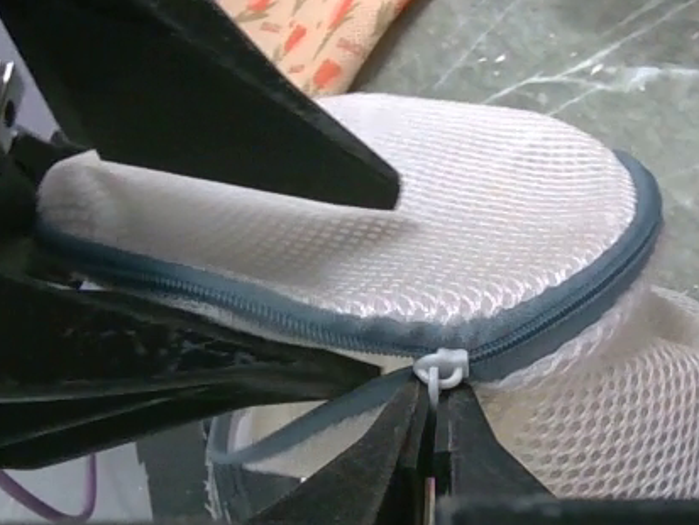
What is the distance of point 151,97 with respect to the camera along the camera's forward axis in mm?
152

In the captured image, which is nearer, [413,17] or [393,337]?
[393,337]

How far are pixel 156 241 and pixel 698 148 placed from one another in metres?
0.259

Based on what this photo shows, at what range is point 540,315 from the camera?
0.463 feet

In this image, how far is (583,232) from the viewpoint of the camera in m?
0.157

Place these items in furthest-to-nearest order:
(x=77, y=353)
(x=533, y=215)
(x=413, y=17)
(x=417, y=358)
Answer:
(x=413, y=17) > (x=533, y=215) > (x=417, y=358) > (x=77, y=353)

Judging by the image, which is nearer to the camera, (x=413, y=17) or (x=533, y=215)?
(x=533, y=215)

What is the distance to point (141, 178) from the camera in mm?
174

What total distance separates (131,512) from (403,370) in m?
0.396

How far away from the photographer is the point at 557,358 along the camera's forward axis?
0.145m

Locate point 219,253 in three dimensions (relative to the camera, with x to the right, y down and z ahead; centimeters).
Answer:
(-2.7, -0.2, 16.1)

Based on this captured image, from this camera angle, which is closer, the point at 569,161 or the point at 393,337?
the point at 393,337

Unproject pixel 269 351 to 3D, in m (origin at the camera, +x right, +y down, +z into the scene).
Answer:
(-0.014, 0.017, 0.141)

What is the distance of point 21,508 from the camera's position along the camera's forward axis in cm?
57.8

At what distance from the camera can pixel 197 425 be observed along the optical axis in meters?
0.471

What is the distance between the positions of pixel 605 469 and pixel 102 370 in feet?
0.326

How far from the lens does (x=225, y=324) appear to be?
5.72 inches

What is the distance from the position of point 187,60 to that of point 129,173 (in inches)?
1.61

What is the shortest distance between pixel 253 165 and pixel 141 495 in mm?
381

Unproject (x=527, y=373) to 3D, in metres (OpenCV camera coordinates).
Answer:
(0.036, 0.022, 0.144)

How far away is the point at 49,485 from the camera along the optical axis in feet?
1.847

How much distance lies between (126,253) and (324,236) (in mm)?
40

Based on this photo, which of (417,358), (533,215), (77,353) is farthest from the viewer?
(533,215)
